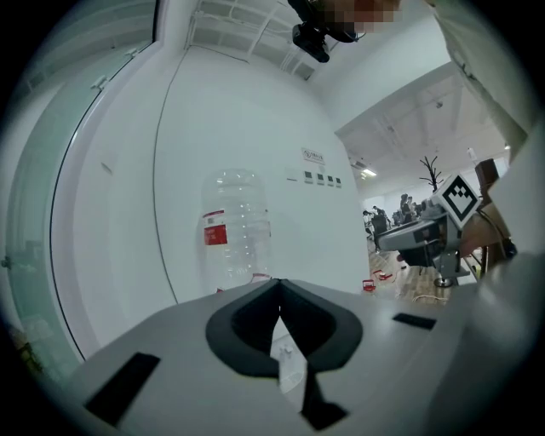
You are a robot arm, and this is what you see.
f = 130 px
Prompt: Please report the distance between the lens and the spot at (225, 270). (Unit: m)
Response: I'd estimate 0.382 meters.

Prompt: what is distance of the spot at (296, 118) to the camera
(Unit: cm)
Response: Looks like 103.6 centimeters.

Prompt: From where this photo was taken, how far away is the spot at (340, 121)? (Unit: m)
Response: It's about 1.267 meters away.

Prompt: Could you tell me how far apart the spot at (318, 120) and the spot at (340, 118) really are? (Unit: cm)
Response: About 33.3 centimeters apart.

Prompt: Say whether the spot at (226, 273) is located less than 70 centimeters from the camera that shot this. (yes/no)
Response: yes

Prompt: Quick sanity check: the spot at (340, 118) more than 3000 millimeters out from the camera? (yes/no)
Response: no

